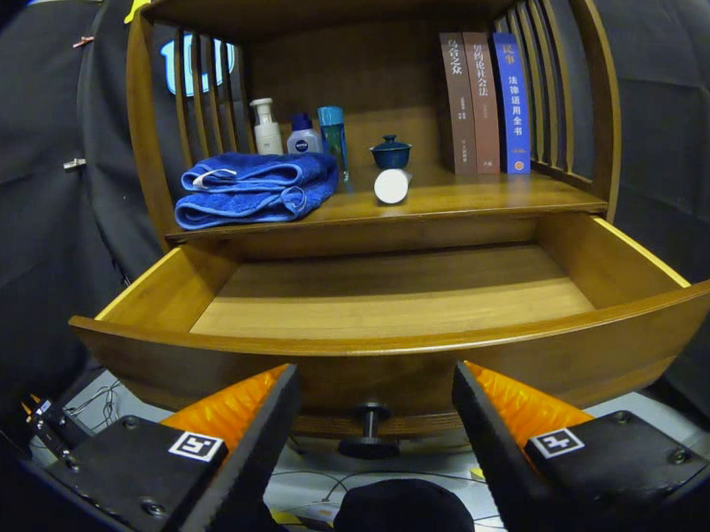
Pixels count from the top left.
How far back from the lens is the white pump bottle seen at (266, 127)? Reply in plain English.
Relative to the camera, the white pump bottle seen at (266, 127) sits at a depth of 46.5 cm.
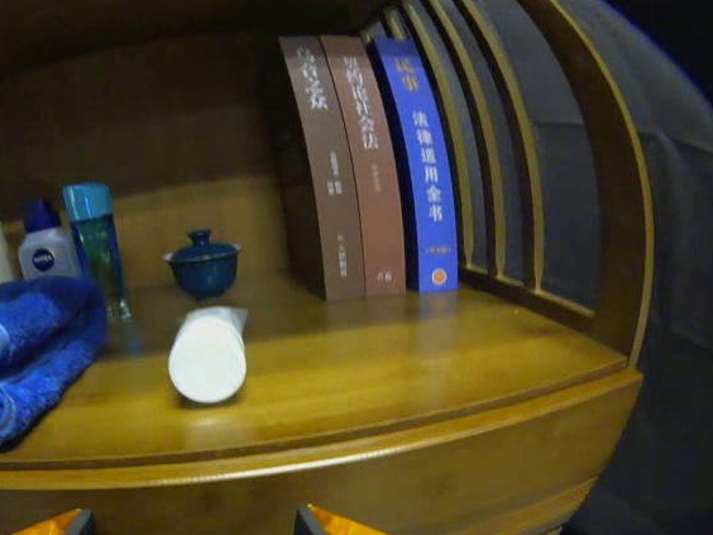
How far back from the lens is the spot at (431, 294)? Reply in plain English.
Relative to the camera, the spot at (431, 294) sits at a depth of 36.0 cm.
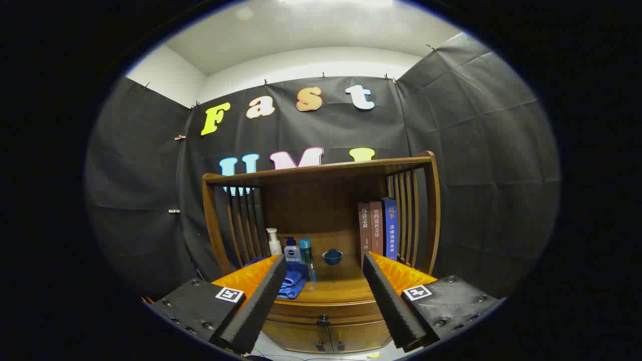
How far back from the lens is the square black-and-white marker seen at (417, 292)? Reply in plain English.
Relative to the camera, the square black-and-white marker seen at (417, 292) sits at a depth of 5.7 cm.
